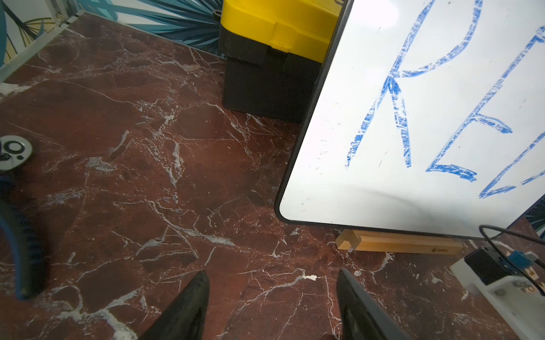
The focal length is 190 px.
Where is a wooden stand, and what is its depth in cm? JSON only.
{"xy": [371, 241], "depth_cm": 23.7}
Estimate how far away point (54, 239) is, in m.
0.186
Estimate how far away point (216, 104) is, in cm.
34.8
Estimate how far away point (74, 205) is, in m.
0.204
